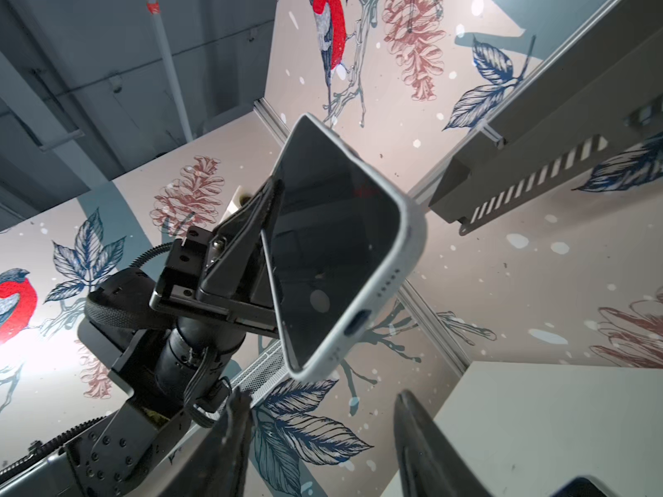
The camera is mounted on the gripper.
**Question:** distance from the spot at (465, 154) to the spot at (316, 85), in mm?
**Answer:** 423 millimeters.

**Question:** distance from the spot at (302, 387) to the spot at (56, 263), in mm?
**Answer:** 623 millimeters.

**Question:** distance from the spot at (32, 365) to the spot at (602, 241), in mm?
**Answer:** 1036 millimeters.

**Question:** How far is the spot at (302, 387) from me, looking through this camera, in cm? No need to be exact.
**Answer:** 69 centimeters.

